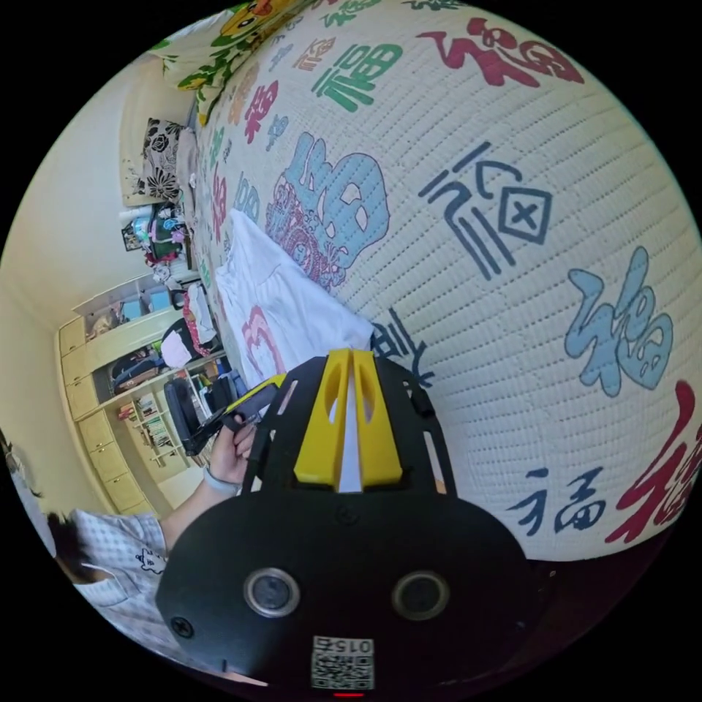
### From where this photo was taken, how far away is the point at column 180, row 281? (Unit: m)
about 1.585 m

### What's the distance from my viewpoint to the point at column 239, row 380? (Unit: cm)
about 86.5 cm

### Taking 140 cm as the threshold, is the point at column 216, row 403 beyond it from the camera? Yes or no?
no

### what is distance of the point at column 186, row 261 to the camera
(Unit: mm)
about 1499 mm

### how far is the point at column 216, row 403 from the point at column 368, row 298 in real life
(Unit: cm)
about 94.8 cm

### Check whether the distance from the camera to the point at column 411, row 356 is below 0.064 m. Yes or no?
no

